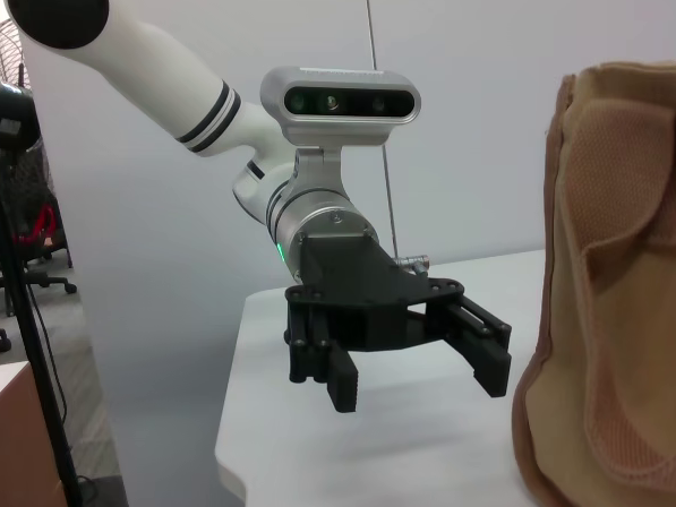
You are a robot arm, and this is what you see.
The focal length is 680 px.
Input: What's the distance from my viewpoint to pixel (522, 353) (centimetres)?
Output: 55.4 centimetres
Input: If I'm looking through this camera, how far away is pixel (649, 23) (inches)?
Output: 32.1 inches
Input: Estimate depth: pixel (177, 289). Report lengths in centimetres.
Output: 86.5 centimetres
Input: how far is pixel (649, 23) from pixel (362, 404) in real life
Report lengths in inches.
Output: 23.8 inches
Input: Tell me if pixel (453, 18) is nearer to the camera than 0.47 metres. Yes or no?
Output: no
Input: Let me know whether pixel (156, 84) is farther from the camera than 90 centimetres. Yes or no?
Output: no
